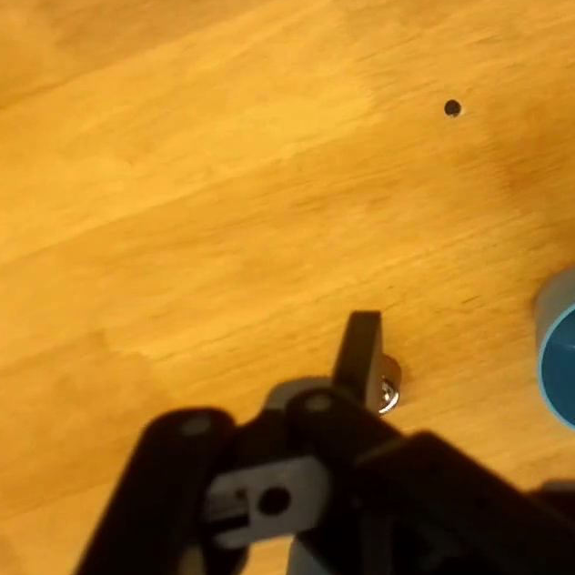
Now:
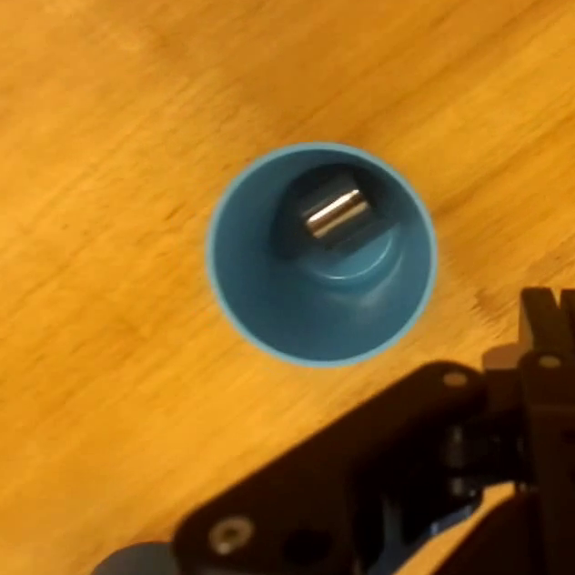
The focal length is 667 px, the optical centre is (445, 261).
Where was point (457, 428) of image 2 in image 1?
on the gripper
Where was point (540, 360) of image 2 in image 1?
on the gripper
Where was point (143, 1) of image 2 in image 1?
[509, 152]
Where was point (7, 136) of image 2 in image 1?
[377, 214]
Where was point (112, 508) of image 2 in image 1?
hidden
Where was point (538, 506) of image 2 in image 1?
on the gripper
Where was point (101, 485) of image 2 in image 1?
hidden
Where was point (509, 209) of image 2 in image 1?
out of view
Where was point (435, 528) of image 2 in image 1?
on the gripper
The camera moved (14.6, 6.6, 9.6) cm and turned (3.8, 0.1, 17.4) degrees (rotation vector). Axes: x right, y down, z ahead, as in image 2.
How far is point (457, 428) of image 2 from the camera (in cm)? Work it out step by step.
Same point in image 1: it moves with the camera, so can't triangulate
Estimated depth ≈ 11.5 cm
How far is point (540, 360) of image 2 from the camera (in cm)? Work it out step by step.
Same point in image 1: it moves with the camera, so can't triangulate
Estimated depth ≈ 12.8 cm
